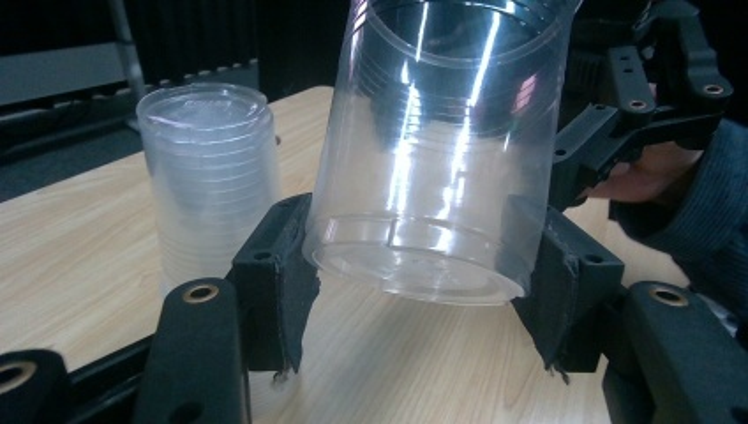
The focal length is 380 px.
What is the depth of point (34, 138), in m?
1.562
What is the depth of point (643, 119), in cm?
12.1
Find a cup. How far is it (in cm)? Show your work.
Pixel: (203, 121)
Endpoints: (151, 192), (277, 174)
Size in the image = sqrt((277 - 151)^2 + (192 - 174)^2) = 127 px
Physical size ≈ 5.0 cm
Depth = focal length * physical size / size in the image = 380 * 5.0 / 127 = 15.0 cm
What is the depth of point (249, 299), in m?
0.075
